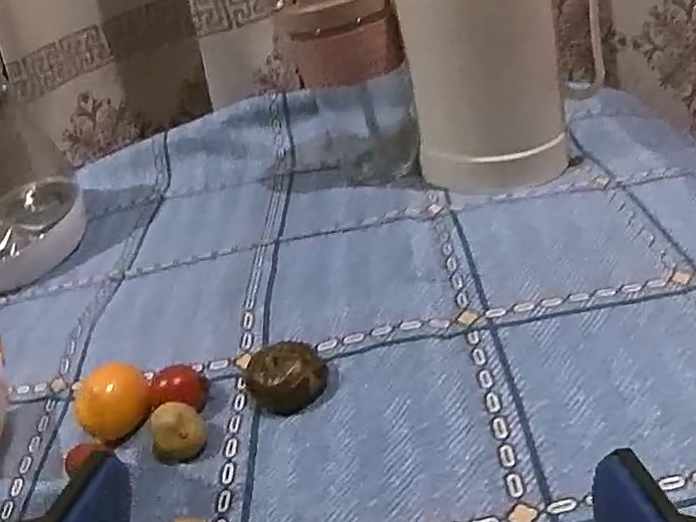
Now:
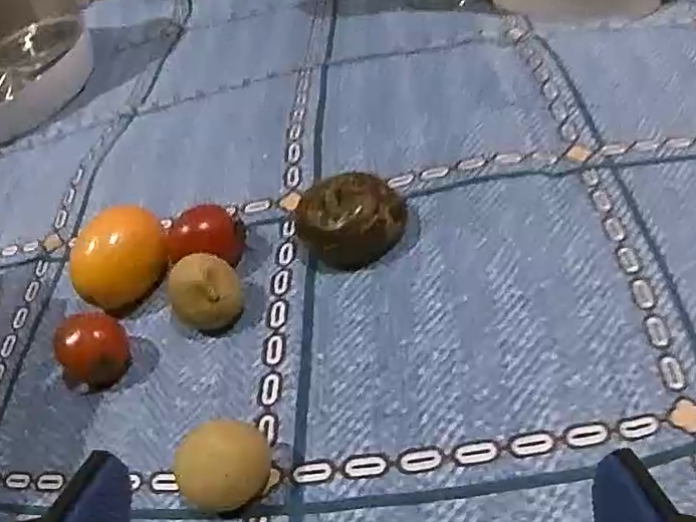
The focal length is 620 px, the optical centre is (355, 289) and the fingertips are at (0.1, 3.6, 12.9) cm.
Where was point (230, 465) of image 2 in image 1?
out of view
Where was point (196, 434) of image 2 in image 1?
out of view
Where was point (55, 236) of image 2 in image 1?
[60, 380]
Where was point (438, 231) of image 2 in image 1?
[351, 384]
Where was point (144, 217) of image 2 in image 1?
[131, 371]
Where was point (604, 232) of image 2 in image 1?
[477, 381]
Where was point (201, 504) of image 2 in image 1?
out of view
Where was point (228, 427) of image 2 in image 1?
out of view
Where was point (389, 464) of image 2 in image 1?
out of view
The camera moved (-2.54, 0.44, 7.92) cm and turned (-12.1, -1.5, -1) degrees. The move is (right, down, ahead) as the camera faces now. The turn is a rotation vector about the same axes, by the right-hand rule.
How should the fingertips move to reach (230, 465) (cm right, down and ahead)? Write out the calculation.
In image 1: out of view, so can't triangulate
Estimated depth: about 16.1 cm
Right of the camera: about -3.4 cm
Down from the camera: about 4.8 cm
Offset = (right, down, depth) - fingertips = (-3.4, 4.8, 16.1) - (0.1, 3.6, 12.9) = (-3.5, 1.2, 3.2) cm
Between the fingers? no
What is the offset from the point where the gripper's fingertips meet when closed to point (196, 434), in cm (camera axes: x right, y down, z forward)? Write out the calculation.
In image 1: out of view, so can't triangulate
Estimated depth: about 16.7 cm
Right of the camera: about -4.5 cm
Down from the camera: about 4.1 cm
Offset = (right, down, depth) - fingertips = (-4.5, 4.1, 16.7) - (0.1, 3.6, 12.9) = (-4.6, 0.5, 3.8) cm
Between the fingers? no
